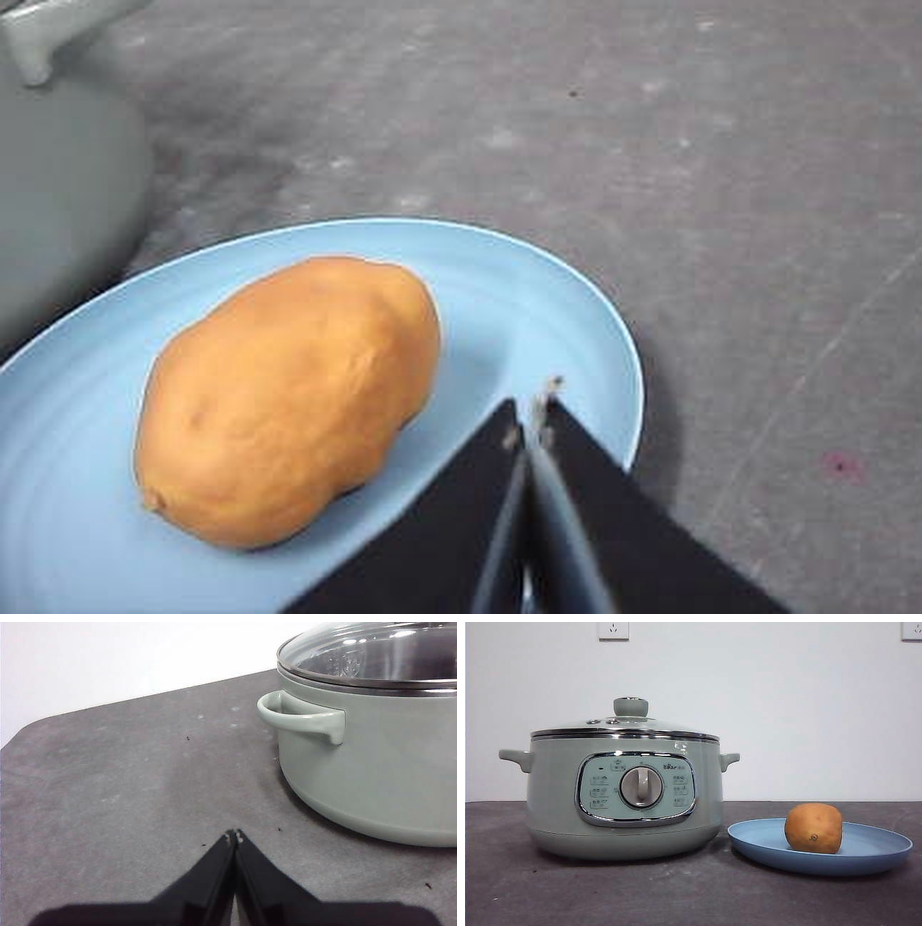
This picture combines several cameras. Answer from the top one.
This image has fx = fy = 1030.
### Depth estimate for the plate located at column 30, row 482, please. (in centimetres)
30.3 centimetres.

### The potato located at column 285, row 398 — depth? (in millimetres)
263 millimetres.

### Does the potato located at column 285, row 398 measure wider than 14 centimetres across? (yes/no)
No.

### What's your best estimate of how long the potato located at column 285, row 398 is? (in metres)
0.094 metres.

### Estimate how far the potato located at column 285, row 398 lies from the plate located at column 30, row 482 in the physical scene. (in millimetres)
98 millimetres.

